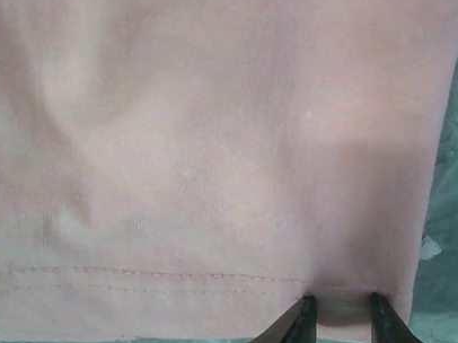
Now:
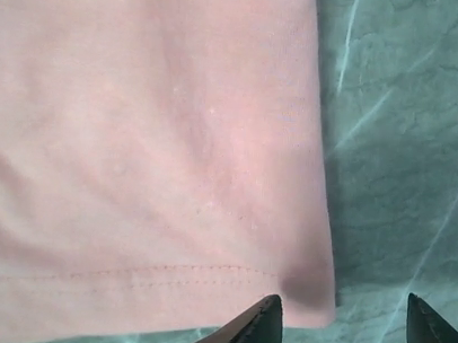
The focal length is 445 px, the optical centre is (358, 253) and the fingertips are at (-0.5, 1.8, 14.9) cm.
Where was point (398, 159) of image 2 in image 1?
out of view
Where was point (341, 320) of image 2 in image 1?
[449, 342]
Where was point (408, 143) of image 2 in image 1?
out of view
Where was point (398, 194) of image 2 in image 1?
out of view
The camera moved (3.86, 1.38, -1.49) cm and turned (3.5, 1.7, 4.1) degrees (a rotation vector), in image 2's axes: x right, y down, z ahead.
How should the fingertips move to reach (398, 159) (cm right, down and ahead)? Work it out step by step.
In image 1: out of view, so can't triangulate
Depth by eye ≈ 14.1 cm
Right of the camera = (x - centre x) × depth / focal length = (398 - 358) × 14.1 / 445 = 1.3 cm
Down from the camera = (y - centre y) × depth / focal length = (159 - 253) × 14.1 / 445 = -3.0 cm
Offset = (right, down, depth) - fingertips = (1.3, -3.0, 14.1) - (-0.5, 1.8, 14.9) = (1.8, -4.8, -0.8) cm
Between the fingers? no
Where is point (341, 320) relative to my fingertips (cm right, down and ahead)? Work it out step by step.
In image 1: (449, 342)
Lens distortion: small
Corrected for the turn = (449, 342) rotated by (-3.5, -1.7, -4.1) degrees = (444, 364)
Parallax in x = 444 - 341 = 103 px
Pixels from centre = 444 - 358 = 86 px
Depth = (focal length × move right - pixels from centre × move ahead) / parallax = (445 × 3.86 - 86 × (-1.49)) / 103 = (1717.7 - (-128.14)) / 103 = 1845.84 / 103 = 17.9 cm
Right of the camera = (x - centre x) × depth / focal length = (341 - 358) × 17.9 / 445 = -0.7 cm
Down from the camera = (y - centre y) × depth / focal length = (320 - 253) × 17.9 / 445 = 2.7 cm
Offset = (right, down, depth) - fingertips = (-0.7, 2.7, 17.9) - (-0.5, 1.8, 14.9) = (-0.2, 0.9, 3.0) cm
Between the fingers? no
